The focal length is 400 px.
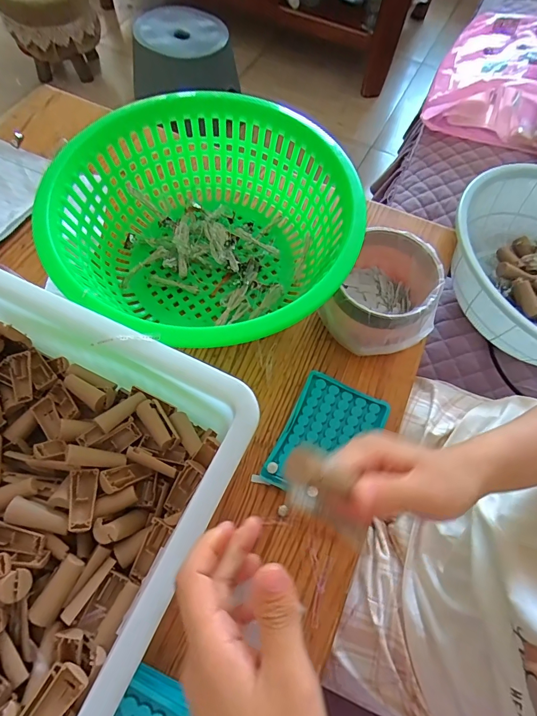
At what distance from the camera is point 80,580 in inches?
12.21

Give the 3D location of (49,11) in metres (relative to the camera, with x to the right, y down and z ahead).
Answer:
(-0.685, -1.083, 1.239)

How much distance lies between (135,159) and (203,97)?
0.108 metres

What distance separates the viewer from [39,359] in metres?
0.409

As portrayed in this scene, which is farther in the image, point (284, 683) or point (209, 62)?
point (209, 62)

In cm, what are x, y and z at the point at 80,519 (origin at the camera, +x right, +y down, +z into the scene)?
(-15.1, 13.0, 31.7)

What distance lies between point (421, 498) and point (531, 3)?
1449 mm

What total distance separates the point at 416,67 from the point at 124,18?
4.117 ft

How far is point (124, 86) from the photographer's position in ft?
5.590

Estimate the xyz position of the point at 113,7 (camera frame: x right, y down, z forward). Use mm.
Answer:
(-642, -1454, 1643)

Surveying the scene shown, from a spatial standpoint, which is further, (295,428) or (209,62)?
(209,62)

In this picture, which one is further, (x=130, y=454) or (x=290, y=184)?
(x=290, y=184)

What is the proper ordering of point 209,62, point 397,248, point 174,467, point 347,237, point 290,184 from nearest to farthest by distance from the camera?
point 174,467, point 347,237, point 397,248, point 290,184, point 209,62

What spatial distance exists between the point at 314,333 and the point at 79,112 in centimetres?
50.5

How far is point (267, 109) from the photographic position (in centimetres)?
46.3

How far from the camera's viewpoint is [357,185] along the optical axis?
16.46 inches

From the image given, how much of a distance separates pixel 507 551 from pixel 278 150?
478mm

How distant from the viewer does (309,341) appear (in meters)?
0.476

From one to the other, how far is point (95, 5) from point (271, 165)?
180.1cm

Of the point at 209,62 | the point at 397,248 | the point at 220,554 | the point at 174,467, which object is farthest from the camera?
the point at 209,62

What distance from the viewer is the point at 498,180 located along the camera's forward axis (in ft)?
1.926

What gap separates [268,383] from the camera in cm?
45.0

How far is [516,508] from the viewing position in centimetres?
33.2
